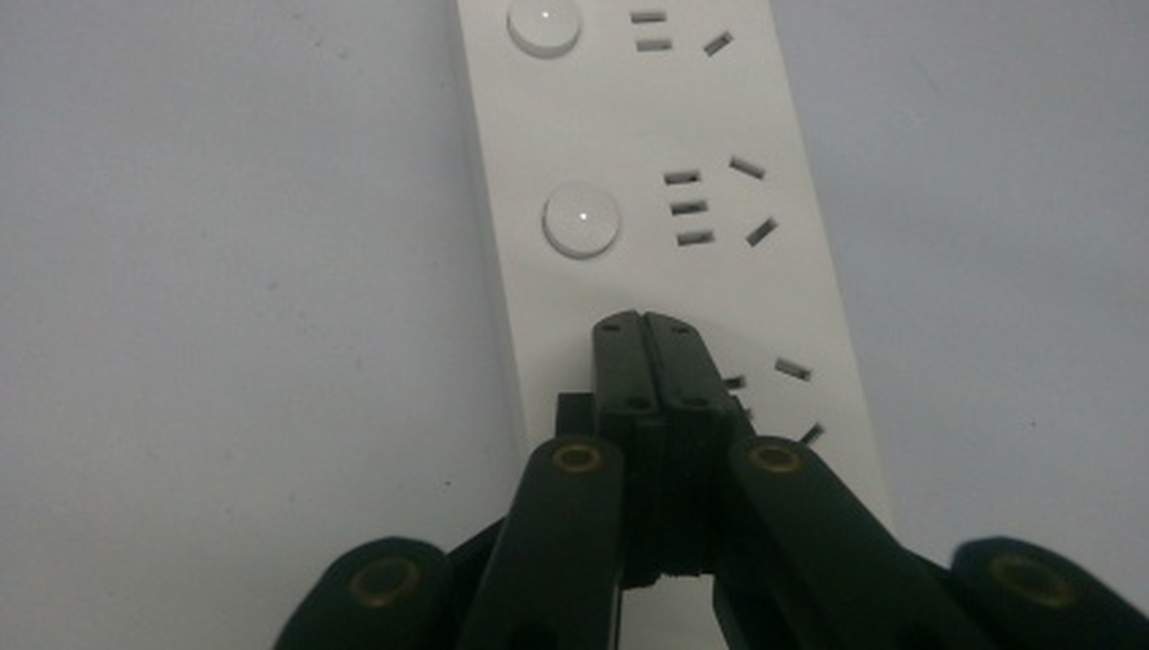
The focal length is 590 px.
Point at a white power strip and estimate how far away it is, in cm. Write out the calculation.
Position in the image: (651, 215)
Endpoints: (497, 288), (823, 235)
Size in the image = sqrt((823 - 497)**2 + (288 - 235)**2) = 330 px
Actual size ~ 7.1 cm
Depth = focal length * actual size / size in the image = 590 * 7.1 / 330 = 12.7 cm
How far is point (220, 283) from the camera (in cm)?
13.4
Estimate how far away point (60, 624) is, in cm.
11.8
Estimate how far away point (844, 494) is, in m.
0.063
